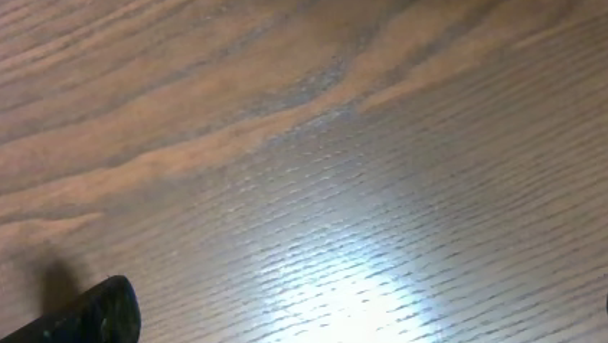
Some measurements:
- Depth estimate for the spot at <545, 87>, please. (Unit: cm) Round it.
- 20 cm
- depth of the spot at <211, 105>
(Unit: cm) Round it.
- 23 cm
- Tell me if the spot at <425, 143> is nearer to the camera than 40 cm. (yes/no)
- yes
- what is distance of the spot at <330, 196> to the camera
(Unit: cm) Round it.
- 22 cm
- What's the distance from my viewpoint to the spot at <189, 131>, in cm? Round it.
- 23 cm
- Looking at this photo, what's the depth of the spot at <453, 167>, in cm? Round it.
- 21 cm
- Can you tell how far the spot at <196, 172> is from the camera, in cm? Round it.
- 23 cm
